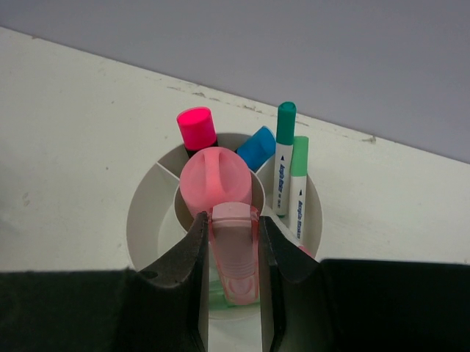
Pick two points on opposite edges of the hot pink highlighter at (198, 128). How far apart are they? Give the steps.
Real span ≈ 2.6 cm
Opposite edges: (181, 134), (214, 124)
Span in the image = sqrt((214 - 181)^2 + (134 - 124)^2) = 34 px
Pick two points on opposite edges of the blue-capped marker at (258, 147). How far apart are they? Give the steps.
Real span ≈ 2.5 cm
Opposite edges: (249, 137), (269, 159)
Span in the image = sqrt((269 - 249)^2 + (159 - 137)^2) = 30 px
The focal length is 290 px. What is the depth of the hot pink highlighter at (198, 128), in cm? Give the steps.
Depth = focal length * real span / span in the image = 290 * 2.6 / 34 = 22.2 cm
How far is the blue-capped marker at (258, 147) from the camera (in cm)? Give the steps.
Depth = focal length * real span / span in the image = 290 * 2.5 / 30 = 24.2 cm
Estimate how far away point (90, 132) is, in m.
0.378
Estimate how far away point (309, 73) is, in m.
0.316
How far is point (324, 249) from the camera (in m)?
0.289
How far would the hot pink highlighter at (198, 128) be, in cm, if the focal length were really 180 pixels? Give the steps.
Depth = focal length * real span / span in the image = 180 * 2.6 / 34 = 13.8 cm
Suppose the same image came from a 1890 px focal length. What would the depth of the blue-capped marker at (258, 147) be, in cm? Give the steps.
Depth = focal length * real span / span in the image = 1890 * 2.5 / 30 = 157.5 cm
